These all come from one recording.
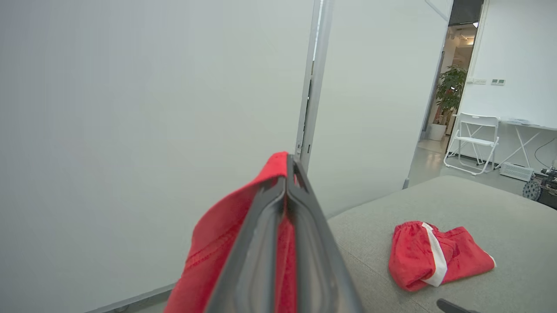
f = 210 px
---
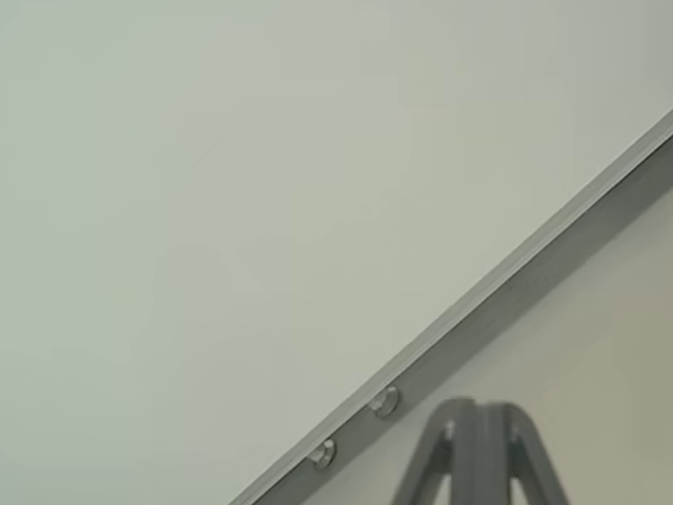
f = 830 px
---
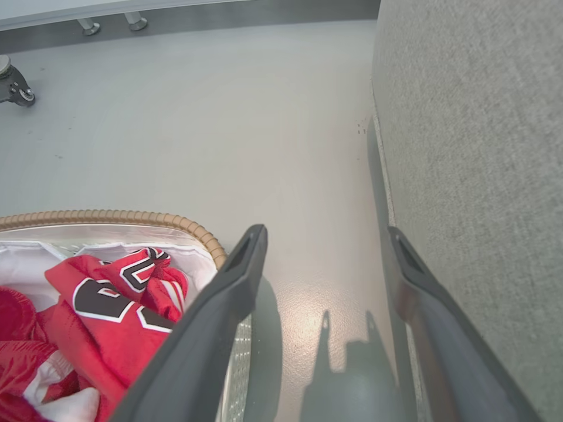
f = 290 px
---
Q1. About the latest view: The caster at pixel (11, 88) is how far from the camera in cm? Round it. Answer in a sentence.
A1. Looking through the camera, the caster at pixel (11, 88) is about 54 centimetres away.

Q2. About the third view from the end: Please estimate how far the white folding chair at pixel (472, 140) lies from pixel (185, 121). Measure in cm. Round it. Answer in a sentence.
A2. A straight line from the white folding chair at pixel (472, 140) to pixel (185, 121) would be 366 centimetres long.

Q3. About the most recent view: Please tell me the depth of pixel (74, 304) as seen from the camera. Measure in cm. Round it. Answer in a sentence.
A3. From the lens, pixel (74, 304) is about 23 centimetres away.

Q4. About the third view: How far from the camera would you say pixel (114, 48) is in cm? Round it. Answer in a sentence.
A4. Pixel (114, 48) appears at a camera distance of 62 centimetres.

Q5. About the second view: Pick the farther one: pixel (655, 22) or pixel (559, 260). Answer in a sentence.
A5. For pixel (655, 22) versus pixel (559, 260), the deeper object is pixel (559, 260).

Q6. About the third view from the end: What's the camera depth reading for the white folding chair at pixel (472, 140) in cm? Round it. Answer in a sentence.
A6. Measured from the camera, the white folding chair at pixel (472, 140) is 283 centimetres away.

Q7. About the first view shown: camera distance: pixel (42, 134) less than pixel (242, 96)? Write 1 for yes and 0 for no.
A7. 1

